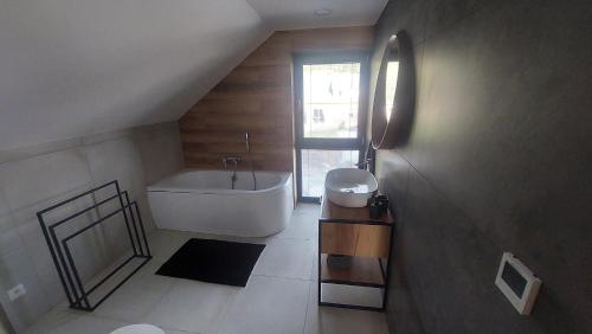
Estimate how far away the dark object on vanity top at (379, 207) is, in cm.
167.2
